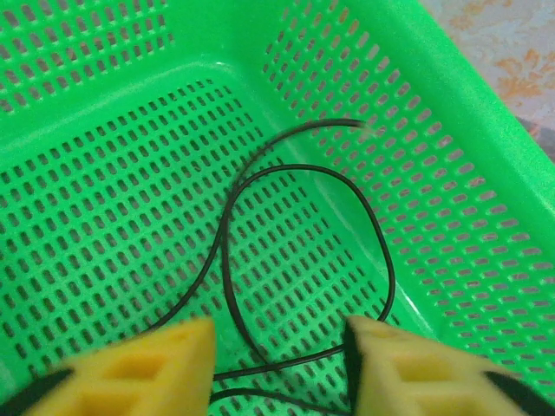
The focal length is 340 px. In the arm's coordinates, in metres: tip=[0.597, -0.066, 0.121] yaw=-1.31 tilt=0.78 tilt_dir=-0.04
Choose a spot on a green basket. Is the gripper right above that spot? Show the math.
Green basket: pixel (137, 103)
Where the gripper would land: (232, 323)
Error right in the image: about -0.058 m
Error up in the image: about 0.123 m
Image right, in the arm's axes = (cos(yaw), sin(yaw)) = (cos(-1.31), sin(-1.31)) = (0.258, -0.966)
Image up, in the arm's axes = (-sin(yaw), cos(yaw)) = (0.966, 0.258)
Move = error right * image right + error up * image up = -0.058 * (0.258, -0.966) + 0.123 * (0.966, 0.258) = (0.104, 0.088) m
New position = tip + move = (0.597, -0.066) + (0.104, 0.088) = (0.701, 0.022) m
Length of the move = sqrt(0.104^2 + 0.088^2) = 0.136 m
Lined up (within 0.02 m)? 0.136 >= 0.02, so no
